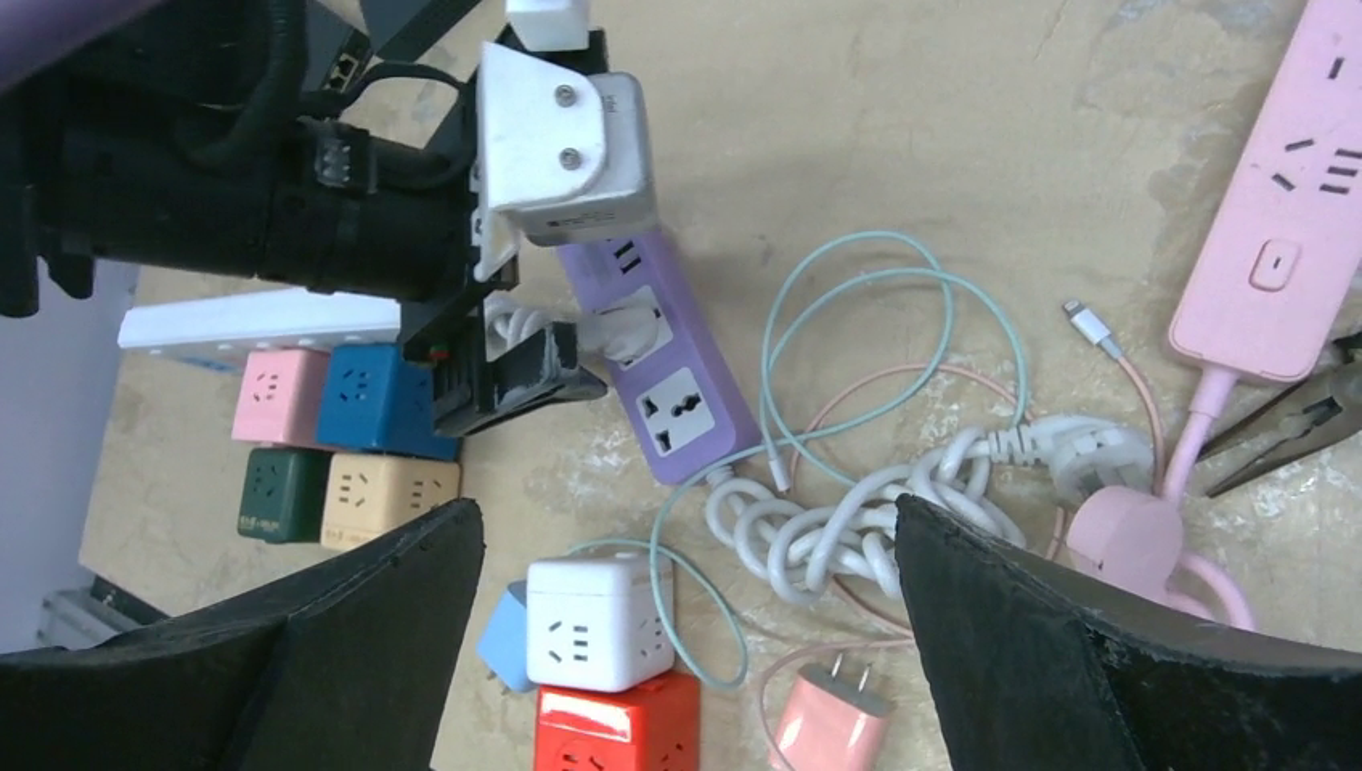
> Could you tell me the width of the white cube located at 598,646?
My estimate is 61 mm.
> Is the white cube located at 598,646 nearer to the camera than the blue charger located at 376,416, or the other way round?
The white cube sits closer.
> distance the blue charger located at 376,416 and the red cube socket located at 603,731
Estimated: 207 mm.
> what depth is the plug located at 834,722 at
293 mm, roughly.
